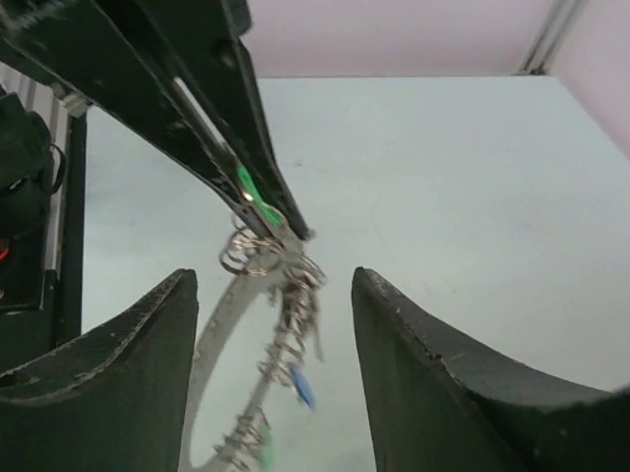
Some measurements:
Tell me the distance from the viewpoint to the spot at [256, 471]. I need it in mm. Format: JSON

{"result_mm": 408}

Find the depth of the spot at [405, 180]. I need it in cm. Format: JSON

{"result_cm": 64.1}

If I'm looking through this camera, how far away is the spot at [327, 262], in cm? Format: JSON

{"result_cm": 54.3}

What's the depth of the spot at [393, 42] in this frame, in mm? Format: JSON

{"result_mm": 816}

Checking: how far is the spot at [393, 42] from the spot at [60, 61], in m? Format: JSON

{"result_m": 0.760}

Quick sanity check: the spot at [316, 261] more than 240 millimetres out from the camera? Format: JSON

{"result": true}

